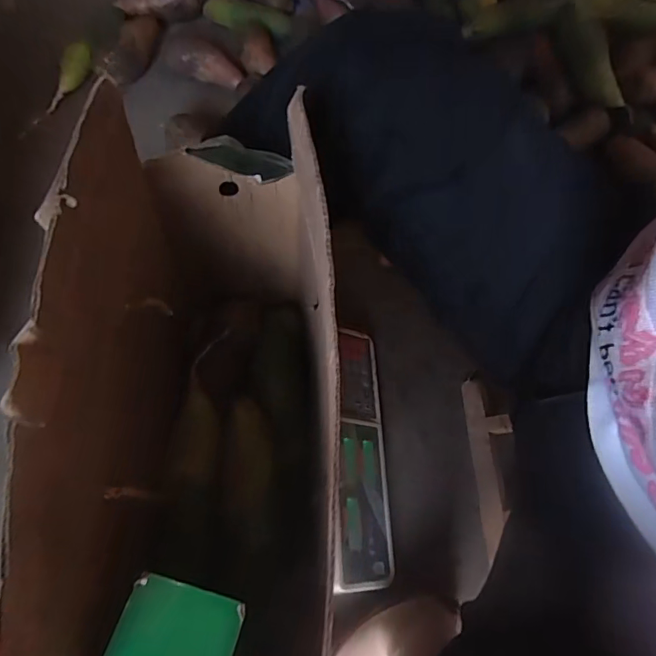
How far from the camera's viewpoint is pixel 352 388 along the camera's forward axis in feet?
2.11

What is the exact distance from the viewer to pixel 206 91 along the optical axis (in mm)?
872

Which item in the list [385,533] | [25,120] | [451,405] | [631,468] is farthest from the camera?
[25,120]

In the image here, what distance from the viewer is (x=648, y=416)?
0.23 meters

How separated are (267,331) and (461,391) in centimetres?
29.5

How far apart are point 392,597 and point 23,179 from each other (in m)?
0.83

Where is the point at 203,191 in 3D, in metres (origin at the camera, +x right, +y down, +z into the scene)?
(-0.109, -0.120, 0.418)

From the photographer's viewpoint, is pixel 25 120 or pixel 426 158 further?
pixel 25 120

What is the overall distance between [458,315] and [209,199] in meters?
0.25

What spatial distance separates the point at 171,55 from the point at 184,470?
77.7 cm

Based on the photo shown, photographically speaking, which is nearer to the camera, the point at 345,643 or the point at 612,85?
the point at 345,643

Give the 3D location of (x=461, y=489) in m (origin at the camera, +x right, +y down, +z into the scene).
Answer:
(0.176, 0.213, 0.632)

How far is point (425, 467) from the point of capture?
25.38 inches

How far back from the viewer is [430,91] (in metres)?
0.35

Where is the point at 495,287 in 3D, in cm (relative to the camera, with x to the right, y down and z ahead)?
(14.4, -3.5, 41.2)

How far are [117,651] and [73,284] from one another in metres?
0.19

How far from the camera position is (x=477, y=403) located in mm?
652

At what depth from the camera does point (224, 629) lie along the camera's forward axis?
0.26 m

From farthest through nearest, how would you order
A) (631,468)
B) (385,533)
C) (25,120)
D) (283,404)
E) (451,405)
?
(25,120), (451,405), (385,533), (283,404), (631,468)

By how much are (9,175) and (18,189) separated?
0.03 m

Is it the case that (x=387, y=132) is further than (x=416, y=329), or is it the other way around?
(x=416, y=329)

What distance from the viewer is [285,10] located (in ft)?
3.20

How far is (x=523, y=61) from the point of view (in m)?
0.76
